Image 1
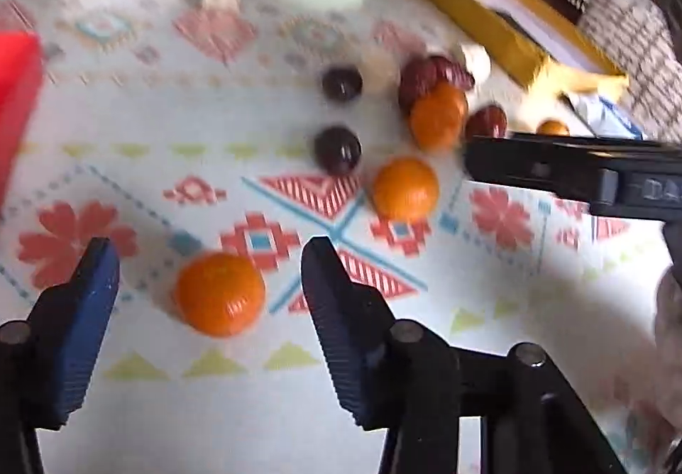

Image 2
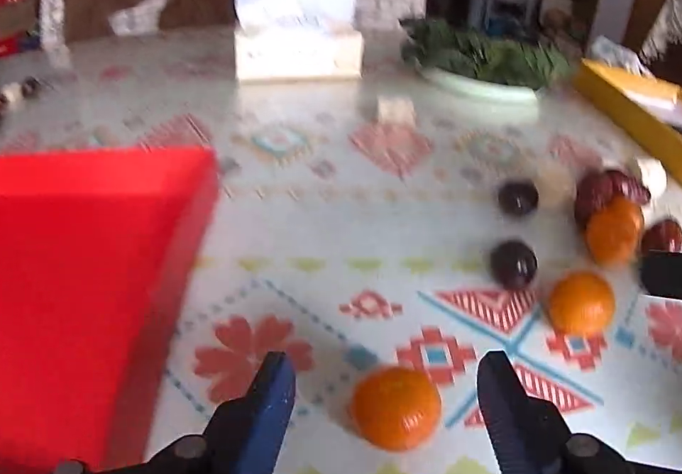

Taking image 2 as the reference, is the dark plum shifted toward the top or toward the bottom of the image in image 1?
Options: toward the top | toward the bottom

toward the top

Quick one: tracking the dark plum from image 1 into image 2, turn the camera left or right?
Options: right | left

right

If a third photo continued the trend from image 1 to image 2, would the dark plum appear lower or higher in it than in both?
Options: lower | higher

lower

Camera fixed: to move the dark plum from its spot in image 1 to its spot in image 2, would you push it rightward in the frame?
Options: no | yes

yes

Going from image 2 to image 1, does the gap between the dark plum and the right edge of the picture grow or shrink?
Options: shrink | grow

grow

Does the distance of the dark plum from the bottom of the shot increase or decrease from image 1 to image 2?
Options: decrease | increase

decrease

